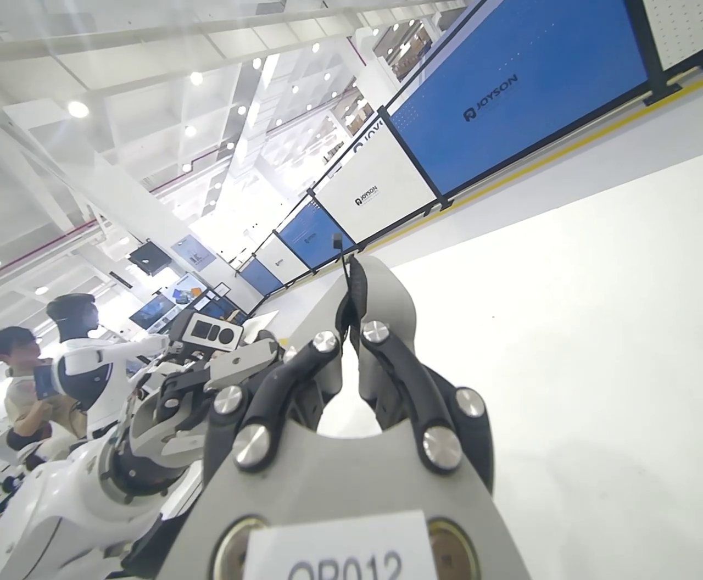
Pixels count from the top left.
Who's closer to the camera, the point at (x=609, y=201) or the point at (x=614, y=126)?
the point at (x=609, y=201)
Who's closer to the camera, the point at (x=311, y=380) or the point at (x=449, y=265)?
the point at (x=311, y=380)
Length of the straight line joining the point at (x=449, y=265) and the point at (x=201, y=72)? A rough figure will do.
422 centimeters
